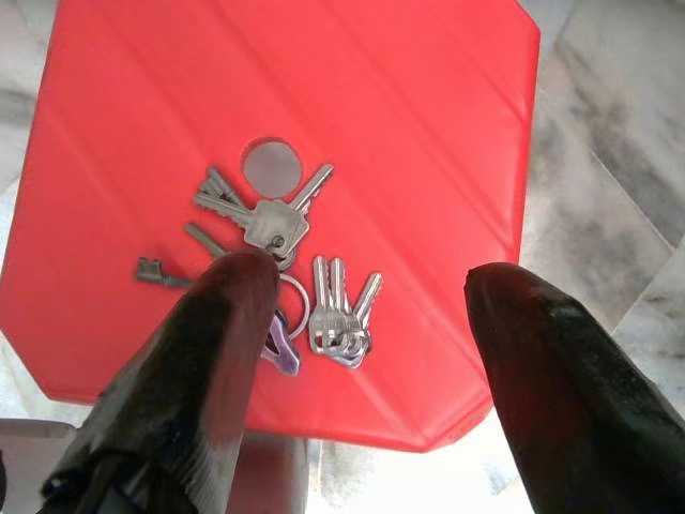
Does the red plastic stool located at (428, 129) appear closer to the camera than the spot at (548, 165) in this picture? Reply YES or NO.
YES
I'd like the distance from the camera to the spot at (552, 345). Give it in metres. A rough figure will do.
0.07 metres
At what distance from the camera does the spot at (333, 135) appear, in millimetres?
210 millimetres
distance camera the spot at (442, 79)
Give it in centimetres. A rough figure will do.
21 centimetres
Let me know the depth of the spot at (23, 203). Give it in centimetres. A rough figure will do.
21 centimetres
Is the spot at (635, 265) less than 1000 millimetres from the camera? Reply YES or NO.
YES
